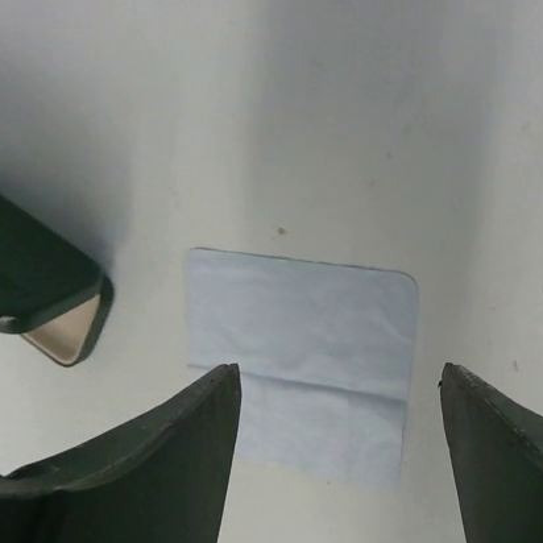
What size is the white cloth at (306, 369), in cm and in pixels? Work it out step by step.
Real size: about 13.7 cm
Endpoints: (190, 356), (409, 381)
Apparent size = sqrt((409 - 190)^2 + (381 - 356)^2) = 220 px
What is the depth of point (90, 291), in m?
0.294
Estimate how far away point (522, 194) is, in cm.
24.4
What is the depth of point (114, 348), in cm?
33.9
